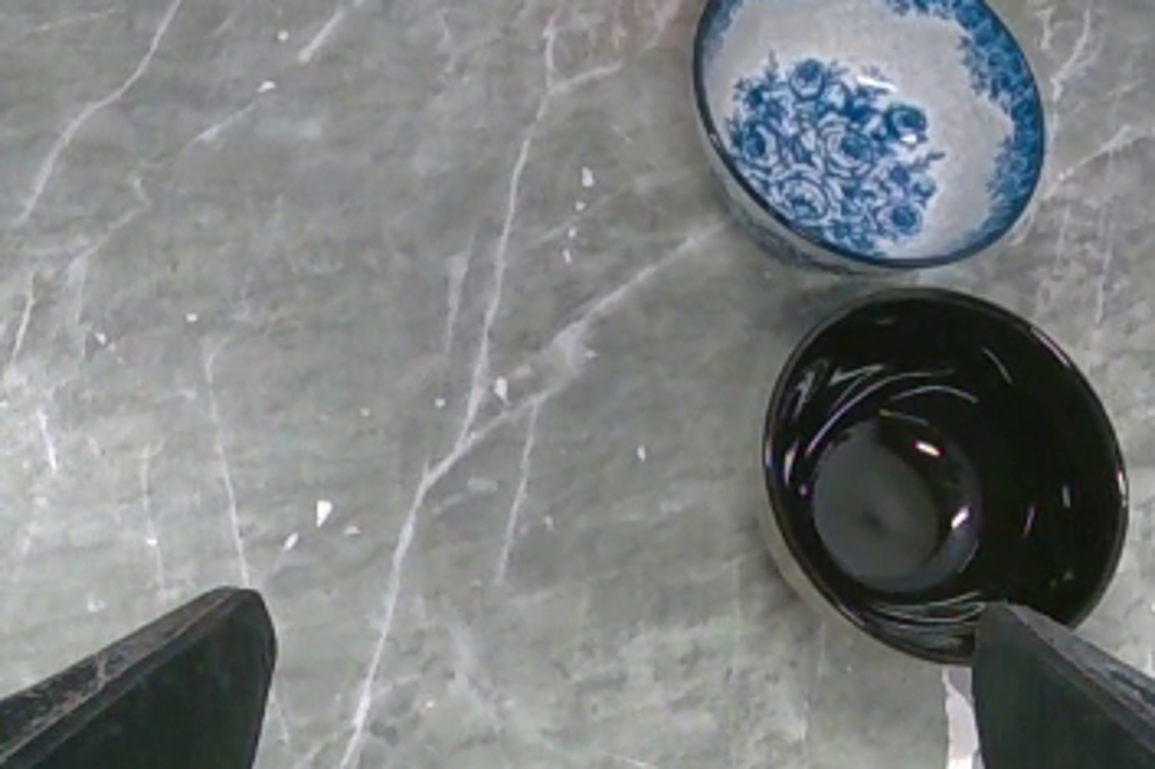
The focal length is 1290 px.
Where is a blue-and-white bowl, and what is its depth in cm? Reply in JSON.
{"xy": [868, 96], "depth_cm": 45.3}
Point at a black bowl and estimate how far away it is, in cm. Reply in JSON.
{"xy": [940, 453], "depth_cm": 41.5}
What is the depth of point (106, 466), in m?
0.369
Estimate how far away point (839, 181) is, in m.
0.447
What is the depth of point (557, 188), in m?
0.430
